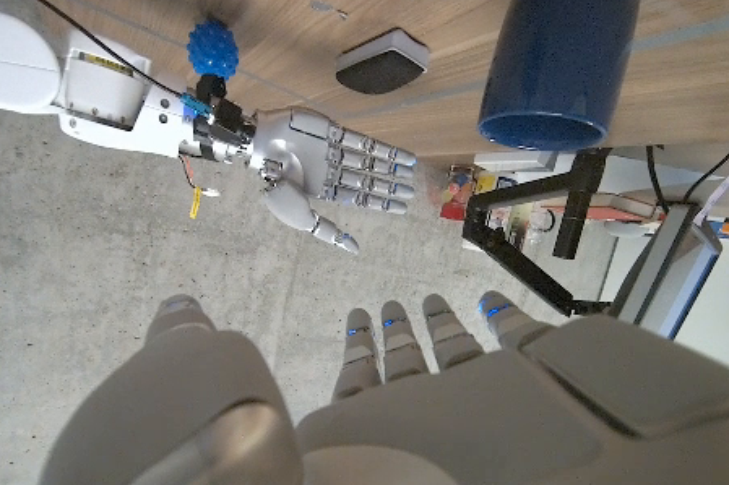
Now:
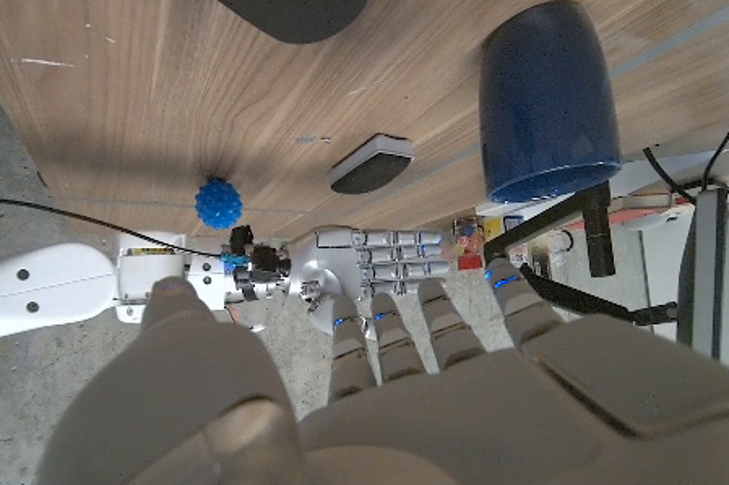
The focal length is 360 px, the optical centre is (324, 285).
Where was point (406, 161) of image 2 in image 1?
[418, 71]
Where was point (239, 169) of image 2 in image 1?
[243, 17]
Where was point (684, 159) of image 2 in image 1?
[679, 174]
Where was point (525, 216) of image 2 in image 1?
[518, 181]
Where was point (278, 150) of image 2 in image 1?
[289, 8]
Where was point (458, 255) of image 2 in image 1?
[444, 201]
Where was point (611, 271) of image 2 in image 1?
[570, 255]
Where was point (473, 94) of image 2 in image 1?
[502, 15]
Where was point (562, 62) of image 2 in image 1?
[595, 0]
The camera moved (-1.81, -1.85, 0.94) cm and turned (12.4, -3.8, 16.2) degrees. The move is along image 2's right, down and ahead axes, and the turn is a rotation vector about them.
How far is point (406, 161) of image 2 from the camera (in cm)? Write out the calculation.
Same point in image 1: (418, 71)
Lens distortion: small, but non-square pixels can throw off triangulation
Depth ≈ 40.7 cm
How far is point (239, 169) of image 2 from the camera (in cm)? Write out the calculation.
Same point in image 1: (243, 17)
Lens distortion: small, but non-square pixels can throw off triangulation
Depth ≈ 46.0 cm
